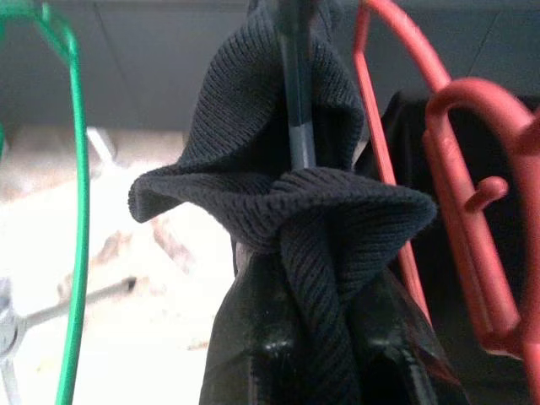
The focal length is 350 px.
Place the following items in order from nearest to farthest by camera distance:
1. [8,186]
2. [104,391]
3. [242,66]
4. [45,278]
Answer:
[242,66] < [104,391] < [45,278] < [8,186]

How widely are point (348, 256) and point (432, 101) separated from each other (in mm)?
94

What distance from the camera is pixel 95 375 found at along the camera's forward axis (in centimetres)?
74.5

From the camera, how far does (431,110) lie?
13.4cm

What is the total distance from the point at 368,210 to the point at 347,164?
0.031 metres

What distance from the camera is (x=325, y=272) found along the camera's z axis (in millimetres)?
60

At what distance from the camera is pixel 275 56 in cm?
7.7

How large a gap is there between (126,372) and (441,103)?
83.7 centimetres

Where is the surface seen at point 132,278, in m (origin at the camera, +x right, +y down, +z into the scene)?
(-0.358, 0.191, 0.867)

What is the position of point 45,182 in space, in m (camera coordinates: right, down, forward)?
(-0.726, -0.064, 1.080)

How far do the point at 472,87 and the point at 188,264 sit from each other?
85.4 cm

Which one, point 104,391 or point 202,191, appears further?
point 104,391

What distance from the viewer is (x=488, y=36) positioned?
60.3 cm

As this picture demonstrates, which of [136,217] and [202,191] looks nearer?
[202,191]

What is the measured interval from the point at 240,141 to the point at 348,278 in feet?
0.138

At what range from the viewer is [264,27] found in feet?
0.249

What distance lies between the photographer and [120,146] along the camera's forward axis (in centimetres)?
117.1

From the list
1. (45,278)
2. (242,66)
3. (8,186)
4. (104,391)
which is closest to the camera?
(242,66)

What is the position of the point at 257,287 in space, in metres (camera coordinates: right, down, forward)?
(-0.003, 0.015, 0.062)

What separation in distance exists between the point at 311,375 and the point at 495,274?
90 millimetres

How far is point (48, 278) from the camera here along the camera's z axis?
871 millimetres

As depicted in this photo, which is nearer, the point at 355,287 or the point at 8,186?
the point at 355,287

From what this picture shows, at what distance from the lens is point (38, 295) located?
845 mm
